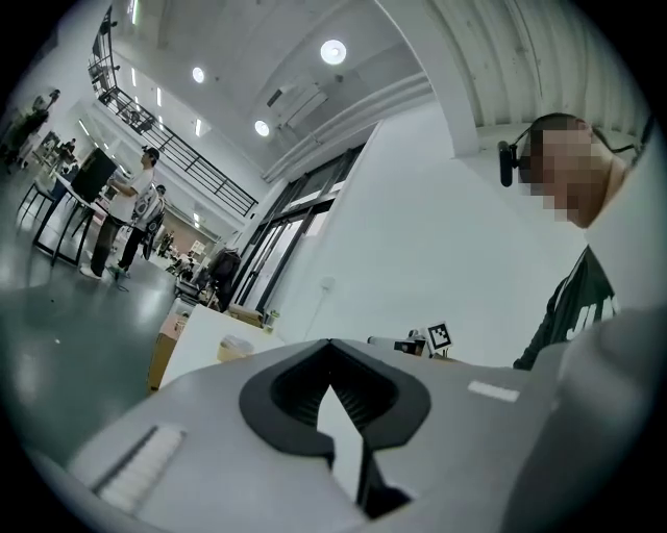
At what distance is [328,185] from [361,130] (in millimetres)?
1472

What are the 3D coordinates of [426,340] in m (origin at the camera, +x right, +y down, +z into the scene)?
(0.214, 0.172, 0.298)

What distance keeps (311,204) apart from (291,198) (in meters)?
1.865

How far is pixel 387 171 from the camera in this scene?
134.0 centimetres

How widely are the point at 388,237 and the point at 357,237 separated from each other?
244 mm

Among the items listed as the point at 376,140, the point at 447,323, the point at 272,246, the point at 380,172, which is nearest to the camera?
the point at 447,323

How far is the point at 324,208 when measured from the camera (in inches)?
96.42

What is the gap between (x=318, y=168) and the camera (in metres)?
4.008

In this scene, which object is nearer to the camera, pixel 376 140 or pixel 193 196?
pixel 376 140

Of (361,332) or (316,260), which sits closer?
(361,332)

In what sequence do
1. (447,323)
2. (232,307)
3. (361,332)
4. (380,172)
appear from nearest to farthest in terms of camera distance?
(447,323)
(361,332)
(232,307)
(380,172)

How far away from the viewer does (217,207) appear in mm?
4304

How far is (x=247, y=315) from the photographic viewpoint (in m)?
1.175

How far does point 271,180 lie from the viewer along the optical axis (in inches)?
215.89

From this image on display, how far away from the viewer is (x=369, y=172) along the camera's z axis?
152.6 cm

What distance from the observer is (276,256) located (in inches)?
104.55

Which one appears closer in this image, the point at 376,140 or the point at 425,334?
the point at 425,334

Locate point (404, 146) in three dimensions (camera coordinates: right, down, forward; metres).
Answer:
(0.813, -1.297, 1.388)

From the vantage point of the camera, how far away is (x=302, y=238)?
2.403 m

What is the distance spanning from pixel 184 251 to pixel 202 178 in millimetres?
5599

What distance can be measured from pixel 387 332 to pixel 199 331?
834 millimetres

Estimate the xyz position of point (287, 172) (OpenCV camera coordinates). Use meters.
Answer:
(-1.431, -3.032, 4.640)

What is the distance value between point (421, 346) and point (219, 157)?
23.130 ft
